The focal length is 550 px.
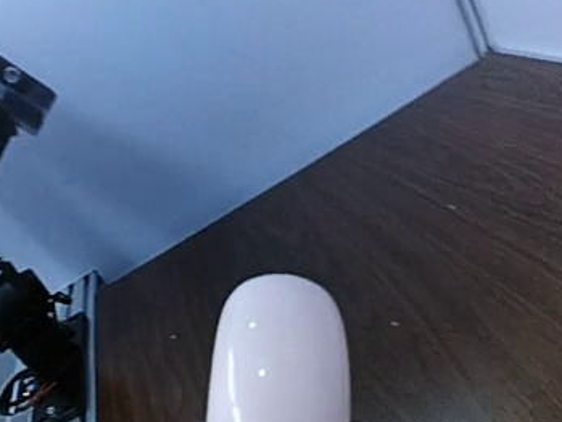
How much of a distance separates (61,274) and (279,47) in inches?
18.33

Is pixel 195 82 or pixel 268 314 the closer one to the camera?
pixel 268 314

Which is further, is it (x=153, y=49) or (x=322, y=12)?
(x=322, y=12)

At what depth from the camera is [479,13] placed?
2.654ft

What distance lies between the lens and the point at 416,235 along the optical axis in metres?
0.518

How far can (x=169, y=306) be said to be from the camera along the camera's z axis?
61.8 centimetres

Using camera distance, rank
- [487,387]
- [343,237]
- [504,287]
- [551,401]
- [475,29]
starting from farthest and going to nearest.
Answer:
[475,29] > [343,237] > [504,287] > [487,387] > [551,401]

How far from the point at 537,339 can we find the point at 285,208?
39.3cm

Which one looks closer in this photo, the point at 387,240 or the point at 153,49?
the point at 387,240

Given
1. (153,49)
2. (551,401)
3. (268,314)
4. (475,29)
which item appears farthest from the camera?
(475,29)

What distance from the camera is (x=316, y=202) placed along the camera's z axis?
664 millimetres

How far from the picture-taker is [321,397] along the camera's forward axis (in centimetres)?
7.0

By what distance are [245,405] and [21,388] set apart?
2.102 ft

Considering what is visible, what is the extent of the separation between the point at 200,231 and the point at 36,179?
245 millimetres

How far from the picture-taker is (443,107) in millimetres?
718

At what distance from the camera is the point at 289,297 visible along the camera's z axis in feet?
0.267

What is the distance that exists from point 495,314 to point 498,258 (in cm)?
6.4

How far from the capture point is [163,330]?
582mm

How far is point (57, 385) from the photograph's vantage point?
0.556m

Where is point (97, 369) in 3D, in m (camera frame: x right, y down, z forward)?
(-0.202, 0.180, 0.570)

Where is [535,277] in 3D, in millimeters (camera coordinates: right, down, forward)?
(199, 55, 397)

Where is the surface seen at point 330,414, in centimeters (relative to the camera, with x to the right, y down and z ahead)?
(0.7, 2.7, 7.0)

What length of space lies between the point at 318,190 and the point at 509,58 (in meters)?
0.356
